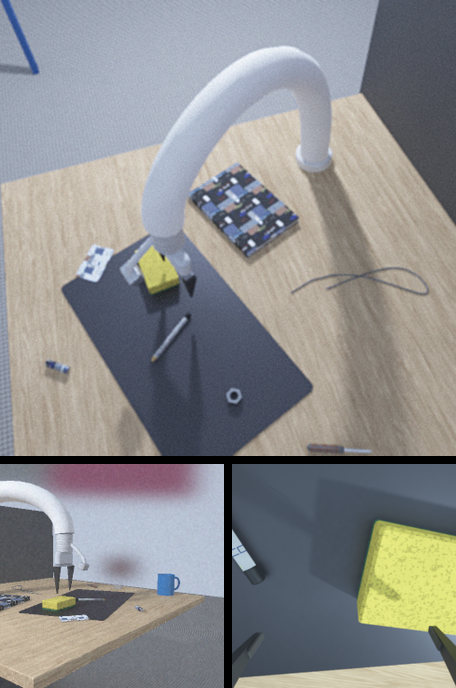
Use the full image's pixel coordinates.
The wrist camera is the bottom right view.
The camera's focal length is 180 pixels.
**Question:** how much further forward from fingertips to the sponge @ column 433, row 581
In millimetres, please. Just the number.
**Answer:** 15

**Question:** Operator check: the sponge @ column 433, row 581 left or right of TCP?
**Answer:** right

